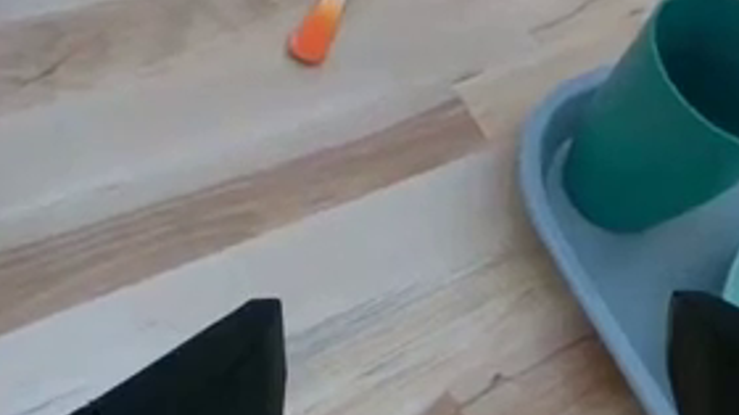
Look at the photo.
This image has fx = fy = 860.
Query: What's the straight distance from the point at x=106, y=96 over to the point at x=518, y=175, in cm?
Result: about 19.1 cm
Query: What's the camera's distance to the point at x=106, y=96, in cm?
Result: about 36.9 cm
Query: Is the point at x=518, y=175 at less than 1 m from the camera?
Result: yes
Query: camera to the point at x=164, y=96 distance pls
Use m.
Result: about 0.376 m
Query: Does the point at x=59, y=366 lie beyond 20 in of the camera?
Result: no
